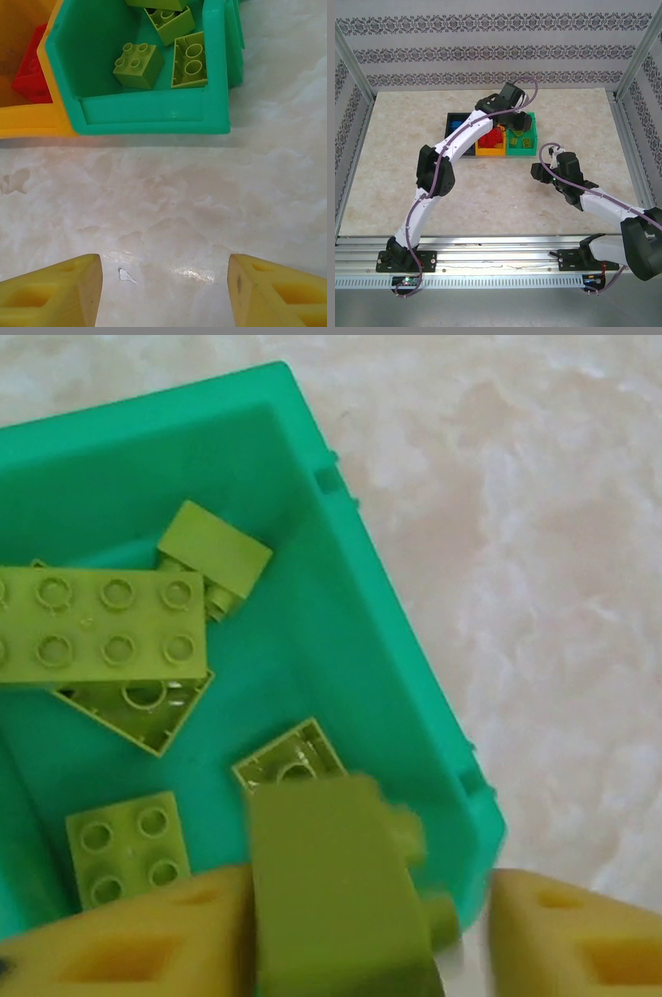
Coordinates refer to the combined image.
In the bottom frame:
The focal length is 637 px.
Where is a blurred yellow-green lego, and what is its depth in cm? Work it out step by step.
Position in the image: (342, 903)
Edge pixels: (257, 917), (454, 905)
Size in pixels = √((454 − 257)² + (917 − 905)²) = 197 px
Actual size ≈ 2.5 cm
Depth = focal length × actual size / size in pixels = 637 × 2.5 / 197 = 8.1 cm
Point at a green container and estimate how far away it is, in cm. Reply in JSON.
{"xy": [350, 599], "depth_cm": 17.3}
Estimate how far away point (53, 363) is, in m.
0.224
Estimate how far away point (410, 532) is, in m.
0.263
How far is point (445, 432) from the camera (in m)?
0.276
